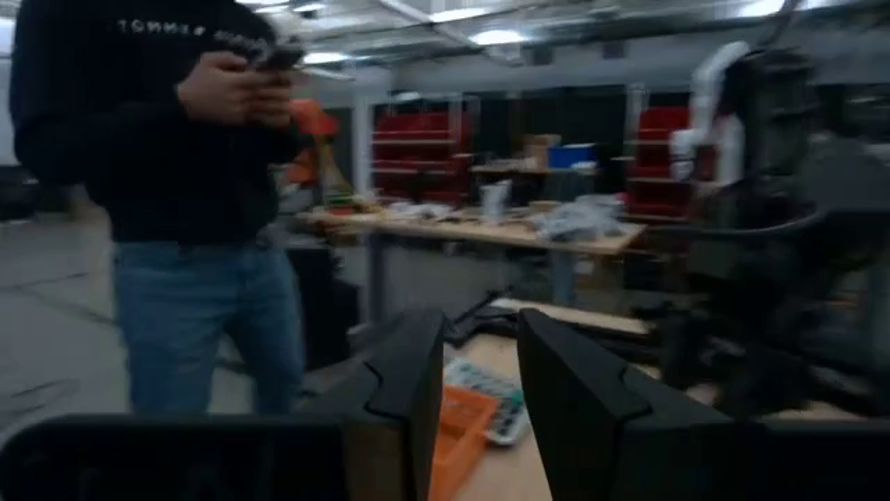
Query: I need the approach-axis distance from the fingertips to the orange bin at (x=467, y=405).
A) 27 cm
B) 50 cm
C) 8 cm
D) 14 cm
Result: A
